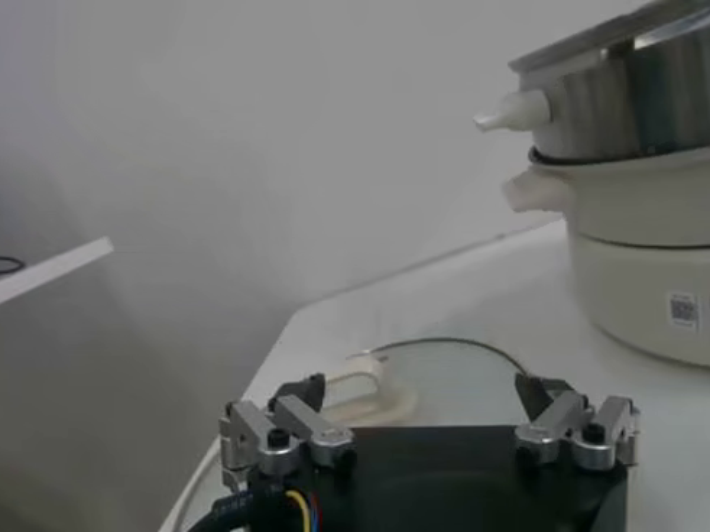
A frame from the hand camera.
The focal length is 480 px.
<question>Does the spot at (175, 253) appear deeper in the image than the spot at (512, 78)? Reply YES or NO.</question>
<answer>YES</answer>
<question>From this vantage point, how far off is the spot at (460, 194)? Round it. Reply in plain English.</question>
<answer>The depth is 26 in.</answer>
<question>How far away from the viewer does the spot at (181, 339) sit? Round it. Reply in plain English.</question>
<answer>Depth: 32 in.</answer>
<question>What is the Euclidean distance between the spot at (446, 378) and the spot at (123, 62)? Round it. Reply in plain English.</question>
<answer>Straight line: 24 in.</answer>
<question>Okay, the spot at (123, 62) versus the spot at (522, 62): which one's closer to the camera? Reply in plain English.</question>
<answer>The spot at (522, 62).</answer>
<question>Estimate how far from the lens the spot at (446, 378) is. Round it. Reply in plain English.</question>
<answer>16 in from the camera.</answer>
